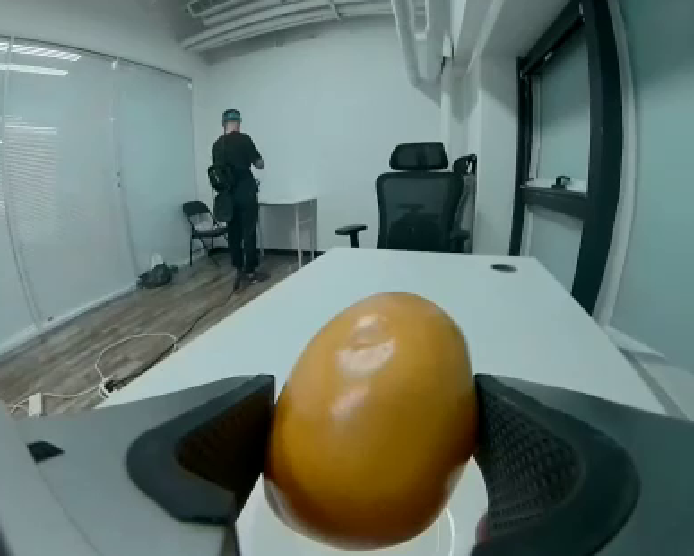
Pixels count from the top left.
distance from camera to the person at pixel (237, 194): 98 in.
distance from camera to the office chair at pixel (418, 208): 59 in.
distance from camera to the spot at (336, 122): 109 in.
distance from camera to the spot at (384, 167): 110 in.
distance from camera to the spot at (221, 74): 113 in.
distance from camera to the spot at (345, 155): 113 in.
